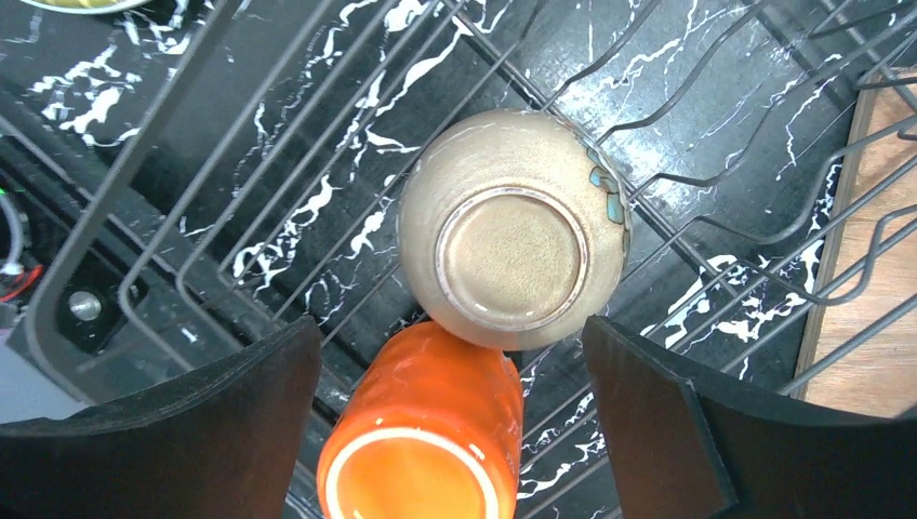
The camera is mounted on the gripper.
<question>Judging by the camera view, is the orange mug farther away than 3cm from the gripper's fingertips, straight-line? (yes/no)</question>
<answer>yes</answer>
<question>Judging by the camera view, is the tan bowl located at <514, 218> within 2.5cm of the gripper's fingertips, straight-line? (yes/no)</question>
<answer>no</answer>
